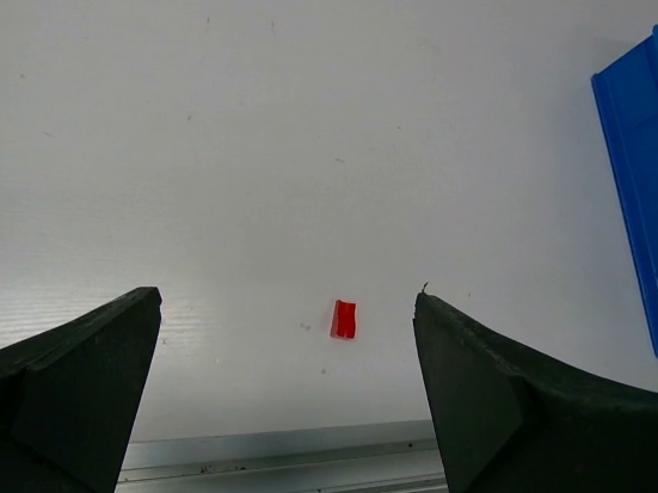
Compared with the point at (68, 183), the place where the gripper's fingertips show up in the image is lower.
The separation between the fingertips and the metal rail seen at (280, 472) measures 272 millimeters.
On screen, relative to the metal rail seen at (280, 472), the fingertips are higher.
